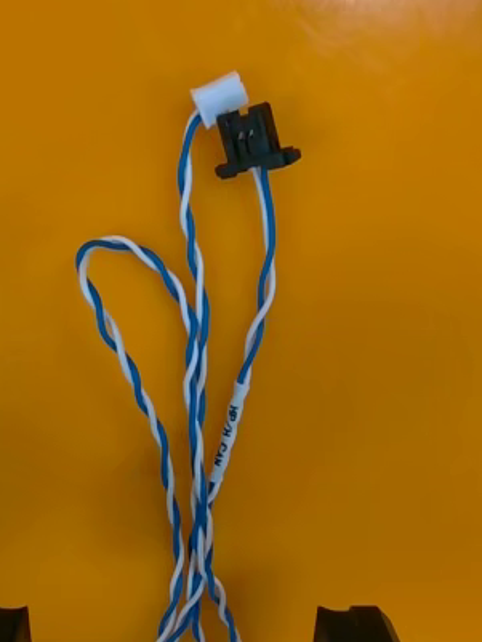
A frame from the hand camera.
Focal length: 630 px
What's the depth to the spot at pixel (453,546) in centimetres?
About 13.4cm

What depth would a depth sensor at the camera report for the spot at pixel (168,321) in centimetres?
About 11.6cm

What's the camera's distance to the spot at pixel (168,463) in centimetres?
About 12.0cm

What distance is the spot at pixel (172,485) from the camera at in centimetres?
About 12.1cm

